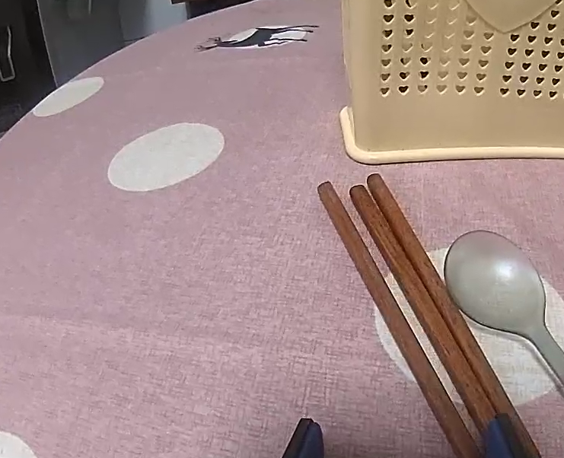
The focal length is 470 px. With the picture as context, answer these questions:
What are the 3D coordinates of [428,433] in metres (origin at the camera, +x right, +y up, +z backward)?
(0.040, -0.058, -0.119)

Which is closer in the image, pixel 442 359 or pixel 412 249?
pixel 442 359

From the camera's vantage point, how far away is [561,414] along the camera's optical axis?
0.114 meters

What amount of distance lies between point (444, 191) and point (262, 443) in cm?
13.6

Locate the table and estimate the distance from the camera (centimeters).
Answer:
[138, 332], 16.5 centimeters

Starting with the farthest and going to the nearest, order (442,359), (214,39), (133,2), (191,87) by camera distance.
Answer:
(133,2)
(214,39)
(191,87)
(442,359)

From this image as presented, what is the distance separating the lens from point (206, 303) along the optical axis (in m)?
0.171

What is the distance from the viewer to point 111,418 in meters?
0.140

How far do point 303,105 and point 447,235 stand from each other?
0.141m

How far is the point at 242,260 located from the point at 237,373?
52 mm

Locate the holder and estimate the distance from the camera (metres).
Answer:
(480, 4), 0.167 metres

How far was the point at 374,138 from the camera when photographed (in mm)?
219

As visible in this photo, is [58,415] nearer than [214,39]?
Yes

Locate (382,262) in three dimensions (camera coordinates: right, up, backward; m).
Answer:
(0.038, -0.013, -0.173)

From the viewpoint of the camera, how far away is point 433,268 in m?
0.160

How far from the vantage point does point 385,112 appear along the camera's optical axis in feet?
0.684

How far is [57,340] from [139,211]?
7.7 centimetres

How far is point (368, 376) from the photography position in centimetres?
13.7

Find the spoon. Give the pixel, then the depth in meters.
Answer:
[495,286], 0.142 meters

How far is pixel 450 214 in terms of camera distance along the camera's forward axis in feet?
0.623
